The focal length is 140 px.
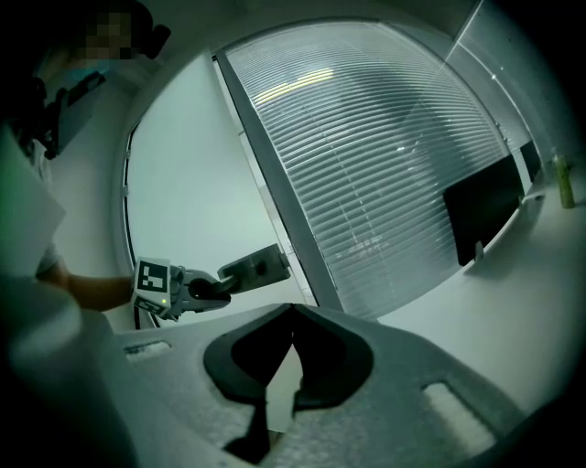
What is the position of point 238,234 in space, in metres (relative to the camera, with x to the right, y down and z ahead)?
(-0.162, 0.002, 0.374)

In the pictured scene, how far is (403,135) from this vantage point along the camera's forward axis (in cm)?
30.0

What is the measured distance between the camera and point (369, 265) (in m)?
0.32

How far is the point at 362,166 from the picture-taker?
0.32 meters

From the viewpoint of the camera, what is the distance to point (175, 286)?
19.9 cm

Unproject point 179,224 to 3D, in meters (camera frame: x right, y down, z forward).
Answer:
(-0.422, -0.034, 0.411)

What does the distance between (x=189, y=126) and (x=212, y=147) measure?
0.23 metres

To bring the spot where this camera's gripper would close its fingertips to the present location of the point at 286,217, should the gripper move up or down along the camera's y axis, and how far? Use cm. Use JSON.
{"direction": "up", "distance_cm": 9.4}

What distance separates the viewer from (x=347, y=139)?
0.33 metres

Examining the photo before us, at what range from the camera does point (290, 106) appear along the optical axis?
0.34 metres

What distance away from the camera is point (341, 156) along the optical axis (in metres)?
0.33

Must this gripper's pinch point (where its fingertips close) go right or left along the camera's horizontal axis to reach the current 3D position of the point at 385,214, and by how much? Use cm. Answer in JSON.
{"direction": "right", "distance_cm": 23.8}

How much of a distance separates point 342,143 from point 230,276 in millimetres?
441

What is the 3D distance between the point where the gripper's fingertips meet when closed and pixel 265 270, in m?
0.16

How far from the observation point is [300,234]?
335 mm

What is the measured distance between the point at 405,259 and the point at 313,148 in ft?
1.28

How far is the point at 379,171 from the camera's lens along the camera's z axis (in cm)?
31.7

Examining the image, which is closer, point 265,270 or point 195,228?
point 265,270

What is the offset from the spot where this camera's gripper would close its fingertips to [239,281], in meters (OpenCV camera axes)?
(-0.111, 0.047, 0.163)

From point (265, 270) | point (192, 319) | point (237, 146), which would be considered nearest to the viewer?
point (265, 270)

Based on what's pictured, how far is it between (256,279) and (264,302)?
0.16 m

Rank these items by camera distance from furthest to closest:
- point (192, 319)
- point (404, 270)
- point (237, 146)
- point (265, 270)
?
point (192, 319)
point (237, 146)
point (404, 270)
point (265, 270)

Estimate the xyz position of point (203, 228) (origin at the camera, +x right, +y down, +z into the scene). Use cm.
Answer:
(-29.3, -1.8, 39.2)

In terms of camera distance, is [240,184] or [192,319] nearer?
[240,184]

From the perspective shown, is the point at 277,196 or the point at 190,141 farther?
the point at 190,141

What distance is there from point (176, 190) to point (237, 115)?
13.90 inches

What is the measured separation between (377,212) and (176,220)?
657 millimetres
